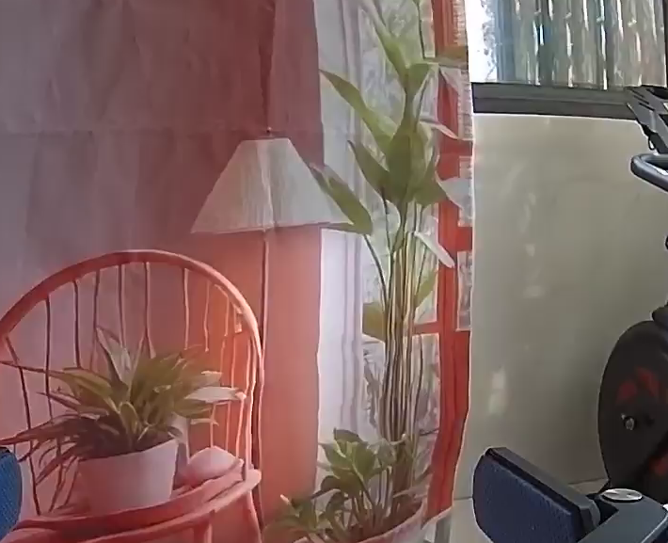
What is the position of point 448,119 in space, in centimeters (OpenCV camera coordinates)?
(20.1, -26.1, 119.7)

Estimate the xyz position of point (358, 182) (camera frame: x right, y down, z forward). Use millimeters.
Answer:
(38, -134, 1058)

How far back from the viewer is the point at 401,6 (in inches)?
42.86

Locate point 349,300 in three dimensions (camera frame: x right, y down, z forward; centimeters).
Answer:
(2.4, 4.4, 108.1)

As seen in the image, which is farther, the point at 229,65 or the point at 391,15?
the point at 391,15

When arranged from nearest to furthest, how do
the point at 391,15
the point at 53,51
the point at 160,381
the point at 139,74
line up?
the point at 53,51, the point at 139,74, the point at 160,381, the point at 391,15

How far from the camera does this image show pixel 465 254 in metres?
1.277

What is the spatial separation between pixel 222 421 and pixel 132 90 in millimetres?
452

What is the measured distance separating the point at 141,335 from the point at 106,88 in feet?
0.977

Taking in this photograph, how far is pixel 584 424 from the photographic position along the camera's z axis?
5.826 feet

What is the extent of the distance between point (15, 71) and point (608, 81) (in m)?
1.622

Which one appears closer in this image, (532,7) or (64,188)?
(64,188)

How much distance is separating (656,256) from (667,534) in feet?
6.030

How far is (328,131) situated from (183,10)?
28.2 centimetres

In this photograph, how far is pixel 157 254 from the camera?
83.1 centimetres

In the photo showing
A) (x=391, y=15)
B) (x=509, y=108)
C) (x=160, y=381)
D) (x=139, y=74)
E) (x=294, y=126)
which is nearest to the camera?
(x=139, y=74)

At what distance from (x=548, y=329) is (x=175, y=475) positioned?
1140mm

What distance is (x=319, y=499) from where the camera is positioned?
1110 millimetres

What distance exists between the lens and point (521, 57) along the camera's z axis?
5.798 ft

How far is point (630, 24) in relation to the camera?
1809mm

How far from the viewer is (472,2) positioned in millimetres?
1732

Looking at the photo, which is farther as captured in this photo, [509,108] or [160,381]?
[509,108]

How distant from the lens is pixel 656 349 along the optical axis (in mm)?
1460
